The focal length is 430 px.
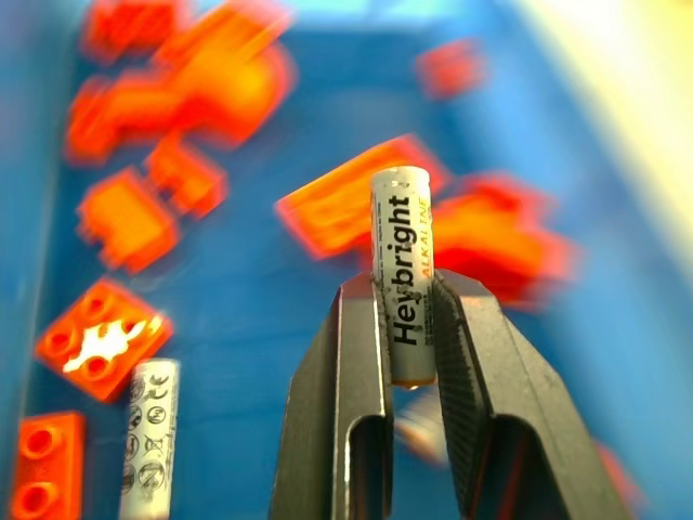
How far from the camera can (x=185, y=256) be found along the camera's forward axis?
0.159m

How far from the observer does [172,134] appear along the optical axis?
18.5 centimetres

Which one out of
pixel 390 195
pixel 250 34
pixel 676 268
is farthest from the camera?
pixel 250 34

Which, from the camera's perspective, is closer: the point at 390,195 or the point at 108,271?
the point at 390,195

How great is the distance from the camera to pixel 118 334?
0.138 meters

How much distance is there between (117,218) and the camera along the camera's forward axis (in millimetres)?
154

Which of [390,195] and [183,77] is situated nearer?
[390,195]

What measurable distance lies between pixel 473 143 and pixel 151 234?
0.150 metres

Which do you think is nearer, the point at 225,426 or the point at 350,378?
the point at 350,378

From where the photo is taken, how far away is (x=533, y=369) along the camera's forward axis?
63 mm

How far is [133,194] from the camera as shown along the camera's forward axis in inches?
6.30

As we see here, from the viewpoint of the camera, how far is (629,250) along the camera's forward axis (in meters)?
0.139

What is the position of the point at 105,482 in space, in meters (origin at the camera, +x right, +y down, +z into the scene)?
(-0.069, 0.065, 0.123)

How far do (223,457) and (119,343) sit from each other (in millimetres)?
49

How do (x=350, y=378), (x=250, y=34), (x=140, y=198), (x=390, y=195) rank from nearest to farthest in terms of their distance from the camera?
(x=350, y=378) < (x=390, y=195) < (x=140, y=198) < (x=250, y=34)

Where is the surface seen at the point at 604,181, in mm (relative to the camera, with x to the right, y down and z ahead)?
(90, -27, 144)

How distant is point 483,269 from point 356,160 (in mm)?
71

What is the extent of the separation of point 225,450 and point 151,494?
0.075ft

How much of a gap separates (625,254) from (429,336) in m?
0.092

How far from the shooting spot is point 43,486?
4.61 inches

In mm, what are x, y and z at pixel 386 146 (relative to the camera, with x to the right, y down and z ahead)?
(21, -52, 196)

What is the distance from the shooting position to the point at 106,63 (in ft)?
0.660
